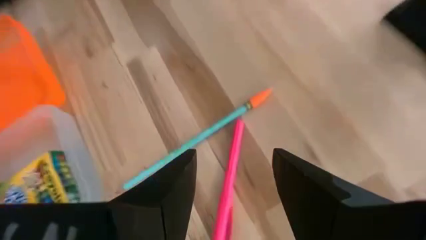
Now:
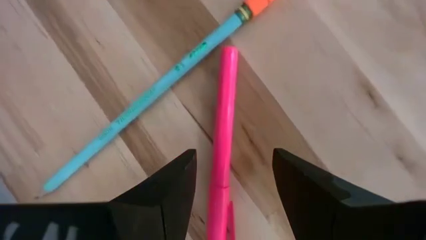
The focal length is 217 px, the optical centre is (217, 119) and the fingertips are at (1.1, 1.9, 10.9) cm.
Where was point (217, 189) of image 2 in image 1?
[224, 199]
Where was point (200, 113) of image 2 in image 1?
[220, 154]
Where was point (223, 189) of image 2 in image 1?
[227, 198]
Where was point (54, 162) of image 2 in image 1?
[131, 172]
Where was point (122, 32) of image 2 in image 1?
[183, 105]
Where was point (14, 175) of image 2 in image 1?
[105, 177]
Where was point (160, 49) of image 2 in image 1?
[203, 117]
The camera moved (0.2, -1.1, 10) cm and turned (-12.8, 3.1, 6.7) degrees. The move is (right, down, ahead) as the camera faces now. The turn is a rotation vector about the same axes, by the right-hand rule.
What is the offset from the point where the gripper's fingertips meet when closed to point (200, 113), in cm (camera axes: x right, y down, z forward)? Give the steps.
Same point in image 1: (220, 154)
Lens distortion: small
With the camera's turn undone = (220, 154) rotated by (12.8, -3.1, -6.7) degrees = (209, 105)
Parallax in x = 209 - 200 = 9 px, too small to triangulate
Estimated depth ≈ 12.0 cm
Right of the camera = (x - centre x) * depth / focal length = (200 - 217) * 12.0 / 217 = -0.9 cm
Down from the camera = (y - centre y) * depth / focal length = (113 - 119) * 12.0 / 217 = -0.3 cm
From the fingertips = (right, down, depth) - fingertips = (-0.9, -0.3, 12.0) - (1.1, 1.9, 10.9) = (-2.0, -2.2, 1.1) cm
Between the fingers? no
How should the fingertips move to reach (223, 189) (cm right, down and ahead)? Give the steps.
Same point in image 1: (227, 198)
Lens distortion: small
With the camera's turn undone = (227, 198) rotated by (12.8, -3.1, -6.7) degrees = (221, 146)
Parallax in y = 146 - 189 = -43 px
Pixels from centre = 146 - 119 = 27 px
Depth = (focal length * move down - pixels from centre * move ahead) / parallax = (217 * (-1.1) - 27 * 10) / (-43) = (-238.7 - 270) / (-43) = -508.7 / (-43) = 11.8 cm
Right of the camera = (x - centre x) * depth / focal length = (223 - 217) * 11.8 / 217 = 0.3 cm
Down from the camera = (y - centre y) * depth / focal length = (189 - 119) * 11.8 / 217 = 3.8 cm
From the fingertips = (right, down, depth) - fingertips = (0.3, 3.8, 11.8) - (1.1, 1.9, 10.9) = (-0.8, 1.9, 0.9) cm
Between the fingers? no
